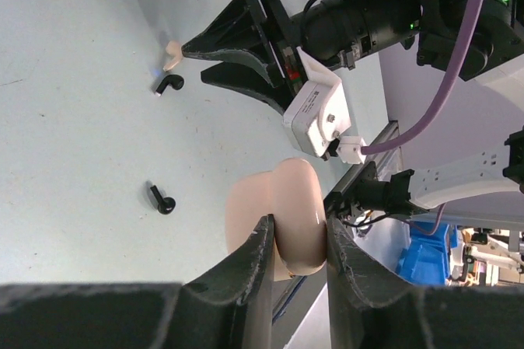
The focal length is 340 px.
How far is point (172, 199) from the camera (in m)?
0.336
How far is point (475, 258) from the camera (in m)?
1.517
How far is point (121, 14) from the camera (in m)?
0.293
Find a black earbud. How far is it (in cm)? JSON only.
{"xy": [173, 81], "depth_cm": 33.1}
